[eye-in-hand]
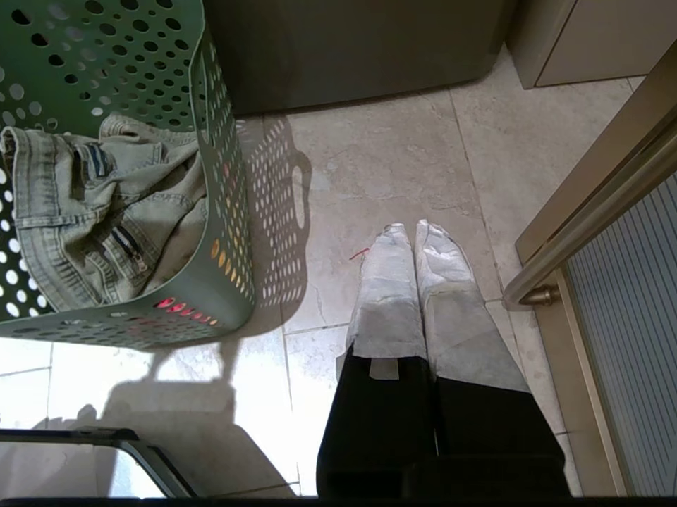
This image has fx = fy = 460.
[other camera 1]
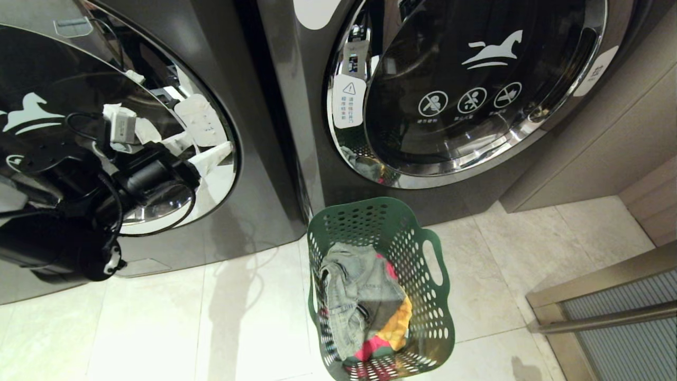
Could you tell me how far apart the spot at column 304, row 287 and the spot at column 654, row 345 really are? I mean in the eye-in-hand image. 44.9 cm
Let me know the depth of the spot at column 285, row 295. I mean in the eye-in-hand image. 68.3 cm
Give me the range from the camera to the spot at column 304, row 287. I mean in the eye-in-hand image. 68.6 cm
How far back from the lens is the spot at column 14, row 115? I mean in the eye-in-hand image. 57.0 cm
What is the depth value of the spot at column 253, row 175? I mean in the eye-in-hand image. 75.9 cm
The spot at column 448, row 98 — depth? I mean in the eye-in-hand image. 78.7 cm
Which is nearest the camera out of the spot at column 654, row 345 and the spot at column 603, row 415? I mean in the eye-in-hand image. The spot at column 654, row 345
